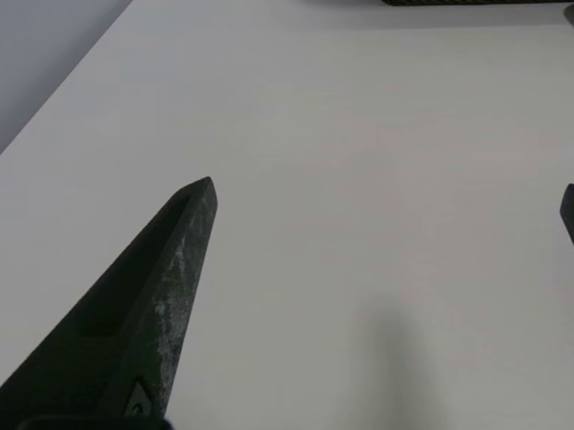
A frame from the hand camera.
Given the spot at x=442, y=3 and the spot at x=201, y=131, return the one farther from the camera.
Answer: The spot at x=442, y=3
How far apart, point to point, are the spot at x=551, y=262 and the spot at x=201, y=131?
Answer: About 22.6 centimeters
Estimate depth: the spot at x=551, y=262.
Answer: About 20.6 centimeters
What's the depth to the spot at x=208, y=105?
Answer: About 33.9 centimeters
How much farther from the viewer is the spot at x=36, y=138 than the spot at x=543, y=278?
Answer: About 13.4 centimeters
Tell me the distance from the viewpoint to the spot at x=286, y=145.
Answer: About 29.5 centimeters
